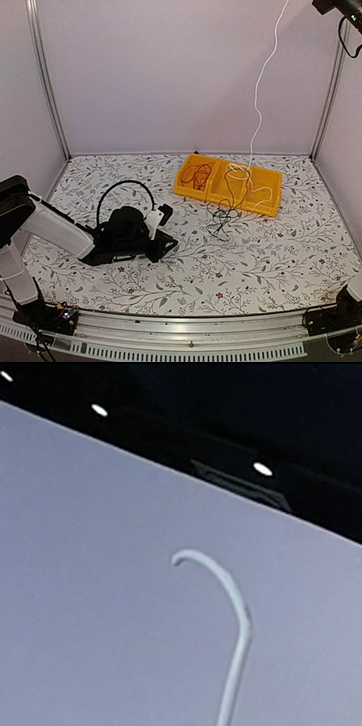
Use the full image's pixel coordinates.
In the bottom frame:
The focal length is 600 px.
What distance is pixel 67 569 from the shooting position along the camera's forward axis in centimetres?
75.6

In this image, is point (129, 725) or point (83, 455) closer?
point (129, 725)

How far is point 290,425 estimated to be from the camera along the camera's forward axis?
4.295 meters

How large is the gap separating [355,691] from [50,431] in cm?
55.9

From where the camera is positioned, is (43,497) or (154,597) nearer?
(154,597)

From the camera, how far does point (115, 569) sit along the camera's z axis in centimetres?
72.5

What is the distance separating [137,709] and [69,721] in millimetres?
89

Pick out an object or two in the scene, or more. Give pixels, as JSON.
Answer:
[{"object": "white cable", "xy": [233, 670]}]

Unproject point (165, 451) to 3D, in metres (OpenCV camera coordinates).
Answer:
(-0.126, -0.736, 4.702)

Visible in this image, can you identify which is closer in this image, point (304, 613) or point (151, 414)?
point (304, 613)

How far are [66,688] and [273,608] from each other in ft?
0.867

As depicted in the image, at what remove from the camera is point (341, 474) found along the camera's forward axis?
4.465 m

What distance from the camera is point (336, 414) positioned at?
3931 millimetres

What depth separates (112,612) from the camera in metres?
0.708

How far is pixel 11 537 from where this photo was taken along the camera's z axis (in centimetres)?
81.5

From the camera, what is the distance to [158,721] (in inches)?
25.11

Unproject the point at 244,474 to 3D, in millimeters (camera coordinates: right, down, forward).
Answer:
(482, -534, 4527)

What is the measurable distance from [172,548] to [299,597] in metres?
0.166
